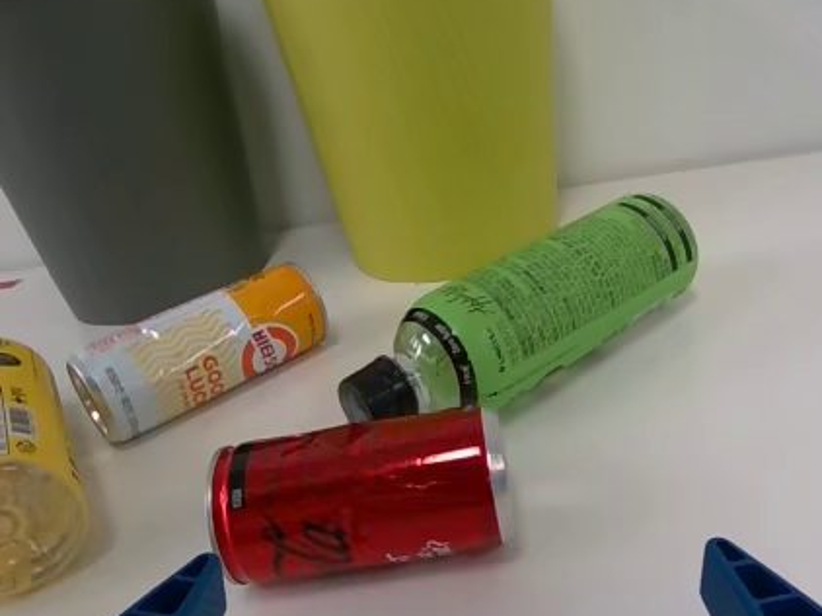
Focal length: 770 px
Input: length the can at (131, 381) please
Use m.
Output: 0.135
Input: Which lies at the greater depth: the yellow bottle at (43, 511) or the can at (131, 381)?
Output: can
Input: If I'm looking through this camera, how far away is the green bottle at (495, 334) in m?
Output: 0.334
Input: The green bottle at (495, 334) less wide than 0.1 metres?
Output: Yes
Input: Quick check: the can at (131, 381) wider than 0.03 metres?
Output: Yes
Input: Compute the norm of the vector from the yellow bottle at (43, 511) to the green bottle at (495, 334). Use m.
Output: 0.196
